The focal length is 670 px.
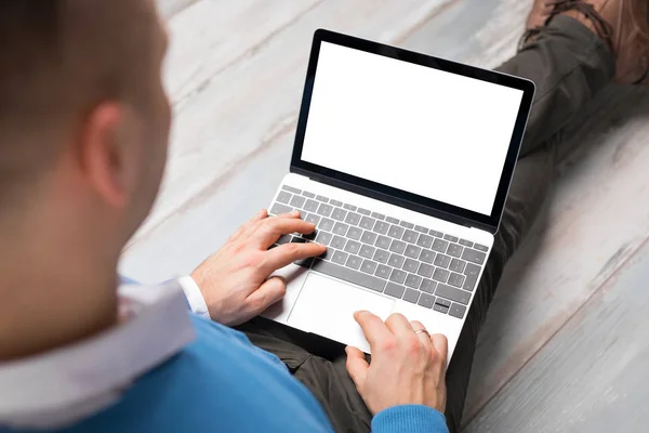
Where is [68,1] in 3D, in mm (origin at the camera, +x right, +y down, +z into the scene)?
(-116, -97, 302)

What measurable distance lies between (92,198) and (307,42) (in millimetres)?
920

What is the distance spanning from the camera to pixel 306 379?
0.76 meters

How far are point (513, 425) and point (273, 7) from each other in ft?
2.75

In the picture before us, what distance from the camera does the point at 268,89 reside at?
46.8 inches

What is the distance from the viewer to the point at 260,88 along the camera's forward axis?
1191 millimetres

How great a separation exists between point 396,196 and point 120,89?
549mm

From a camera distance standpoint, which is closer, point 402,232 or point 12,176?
point 12,176

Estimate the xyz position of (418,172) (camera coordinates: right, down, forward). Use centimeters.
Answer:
(12, -5, 84)

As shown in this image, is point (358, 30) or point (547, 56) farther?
point (358, 30)

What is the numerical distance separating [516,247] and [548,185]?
0.44 feet

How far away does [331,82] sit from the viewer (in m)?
0.83

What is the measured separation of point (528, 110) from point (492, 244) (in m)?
0.17

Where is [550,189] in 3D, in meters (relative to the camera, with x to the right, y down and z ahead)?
(0.36, -0.04, 1.07)

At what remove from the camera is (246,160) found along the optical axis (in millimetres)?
1145

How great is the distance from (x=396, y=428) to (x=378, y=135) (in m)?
0.36

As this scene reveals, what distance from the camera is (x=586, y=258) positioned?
1012mm

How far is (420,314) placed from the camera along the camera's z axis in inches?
31.6

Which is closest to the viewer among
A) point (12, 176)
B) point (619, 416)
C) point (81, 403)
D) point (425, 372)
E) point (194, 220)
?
point (12, 176)

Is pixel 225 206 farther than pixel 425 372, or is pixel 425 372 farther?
pixel 225 206

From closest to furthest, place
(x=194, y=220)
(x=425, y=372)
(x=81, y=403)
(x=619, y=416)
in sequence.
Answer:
1. (x=81, y=403)
2. (x=425, y=372)
3. (x=619, y=416)
4. (x=194, y=220)

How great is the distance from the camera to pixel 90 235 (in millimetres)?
364

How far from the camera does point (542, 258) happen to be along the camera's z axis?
3.34 feet
